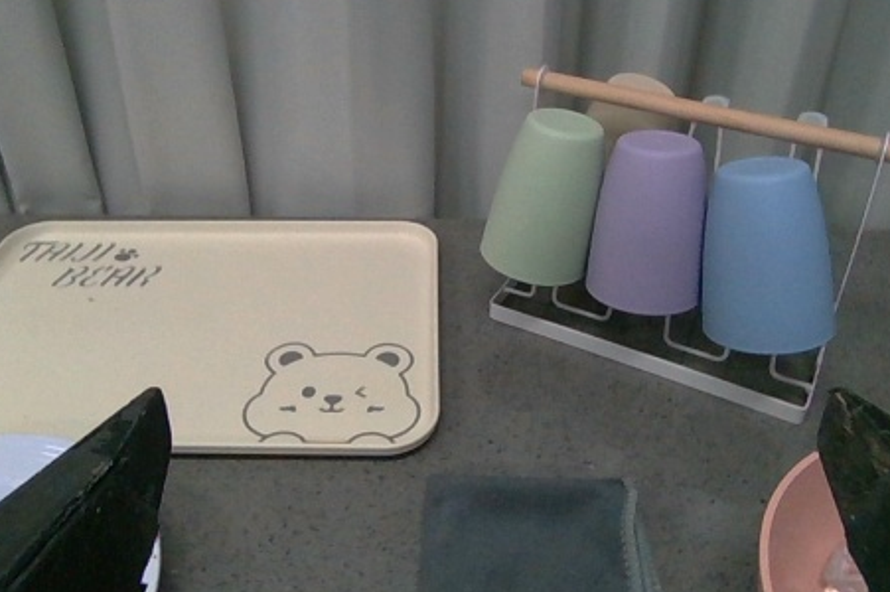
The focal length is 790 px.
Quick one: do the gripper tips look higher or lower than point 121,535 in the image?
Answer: higher
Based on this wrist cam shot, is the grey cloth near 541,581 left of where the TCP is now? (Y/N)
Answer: N
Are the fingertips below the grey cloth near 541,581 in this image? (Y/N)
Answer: N
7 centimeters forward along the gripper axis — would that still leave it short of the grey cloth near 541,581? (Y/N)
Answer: Y
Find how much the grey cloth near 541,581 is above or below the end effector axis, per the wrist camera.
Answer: 28.6 centimeters down
